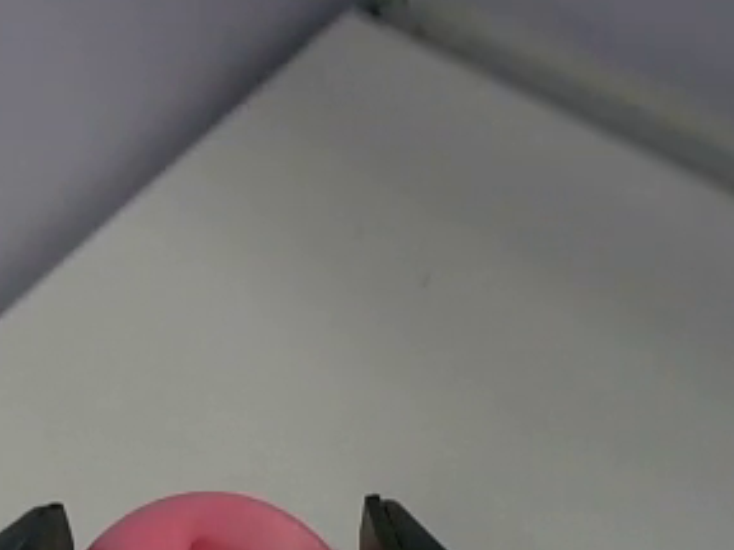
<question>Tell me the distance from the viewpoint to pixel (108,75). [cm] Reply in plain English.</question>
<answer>Pixel (108,75) sits about 57.9 cm away.</answer>
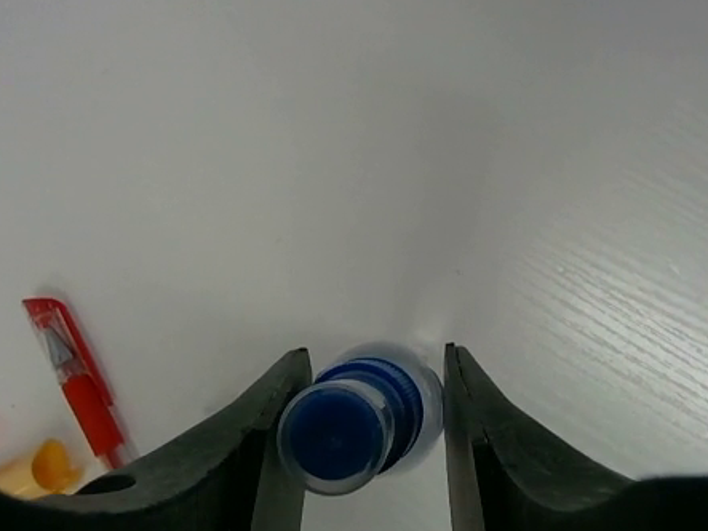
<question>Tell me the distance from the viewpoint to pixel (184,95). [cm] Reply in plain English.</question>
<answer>Pixel (184,95) sits about 25.4 cm away.</answer>
